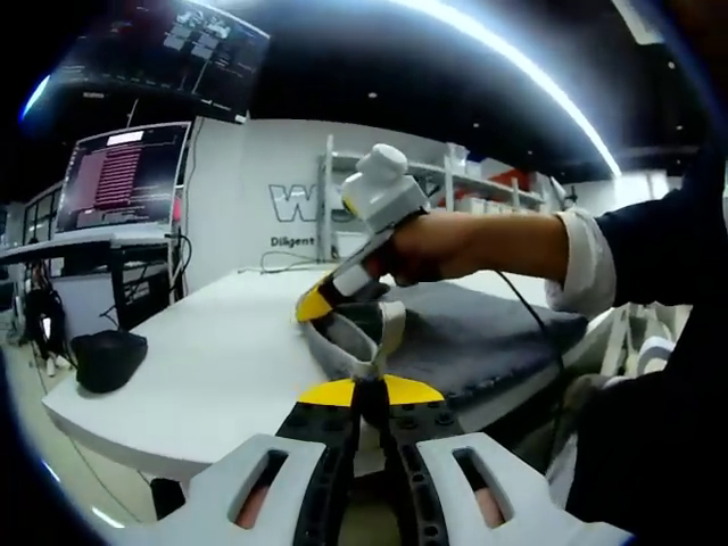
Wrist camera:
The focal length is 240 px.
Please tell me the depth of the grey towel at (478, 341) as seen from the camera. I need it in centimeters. That's 19.9 cm.
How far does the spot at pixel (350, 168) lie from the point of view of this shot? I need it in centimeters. It's 273.5 cm away.
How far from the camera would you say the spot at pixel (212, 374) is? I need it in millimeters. The camera is 153 mm from the spot at pixel (212, 374).
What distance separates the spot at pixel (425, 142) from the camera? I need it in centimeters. Looks like 337.5 cm.
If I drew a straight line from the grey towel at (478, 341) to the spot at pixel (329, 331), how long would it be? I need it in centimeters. That's roughly 13.9 cm.
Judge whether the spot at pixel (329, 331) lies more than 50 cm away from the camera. No.
